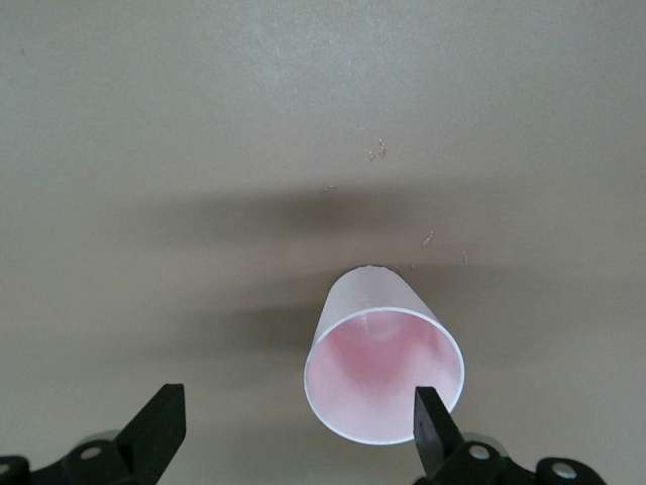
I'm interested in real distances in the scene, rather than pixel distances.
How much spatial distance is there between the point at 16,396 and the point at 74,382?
0.151 feet

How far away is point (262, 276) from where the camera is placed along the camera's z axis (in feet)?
0.830

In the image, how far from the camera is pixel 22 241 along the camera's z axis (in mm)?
246

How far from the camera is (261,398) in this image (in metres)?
0.283

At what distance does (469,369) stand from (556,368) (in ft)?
0.202

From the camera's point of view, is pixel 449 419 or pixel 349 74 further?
pixel 349 74

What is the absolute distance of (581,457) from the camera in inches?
11.80

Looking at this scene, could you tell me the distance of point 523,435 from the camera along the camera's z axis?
11.56 inches

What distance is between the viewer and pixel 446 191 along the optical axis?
0.771 feet

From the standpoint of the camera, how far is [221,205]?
23.8cm

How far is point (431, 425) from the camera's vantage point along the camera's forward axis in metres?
0.123

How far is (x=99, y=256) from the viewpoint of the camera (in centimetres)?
24.9

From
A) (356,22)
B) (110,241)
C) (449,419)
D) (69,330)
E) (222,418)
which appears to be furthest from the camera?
(222,418)

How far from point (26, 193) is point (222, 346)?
15.4 cm

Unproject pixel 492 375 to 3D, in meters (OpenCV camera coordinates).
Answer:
(0.118, 0.091, 0.277)

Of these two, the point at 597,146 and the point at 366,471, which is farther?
the point at 366,471

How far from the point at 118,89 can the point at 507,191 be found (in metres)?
0.233

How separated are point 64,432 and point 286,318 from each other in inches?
7.79

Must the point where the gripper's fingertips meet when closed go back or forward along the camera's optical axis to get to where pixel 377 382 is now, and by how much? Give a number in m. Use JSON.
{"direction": "forward", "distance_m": 0.066}

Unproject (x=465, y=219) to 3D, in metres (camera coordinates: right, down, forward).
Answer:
(0.086, -0.017, 0.240)

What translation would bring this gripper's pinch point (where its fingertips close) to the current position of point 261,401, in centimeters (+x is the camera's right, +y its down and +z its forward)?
(-3.6, 5.0, 12.0)

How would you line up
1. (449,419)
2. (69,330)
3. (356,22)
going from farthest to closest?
(69,330) → (356,22) → (449,419)

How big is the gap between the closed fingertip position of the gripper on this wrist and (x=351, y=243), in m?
0.107

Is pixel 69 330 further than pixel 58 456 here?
No

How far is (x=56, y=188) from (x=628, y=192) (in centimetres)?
34.7

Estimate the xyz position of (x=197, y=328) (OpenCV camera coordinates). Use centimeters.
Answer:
(-8.8, 5.6, 26.5)

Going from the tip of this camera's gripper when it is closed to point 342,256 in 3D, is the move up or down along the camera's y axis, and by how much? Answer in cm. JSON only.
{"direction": "up", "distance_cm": 5.6}
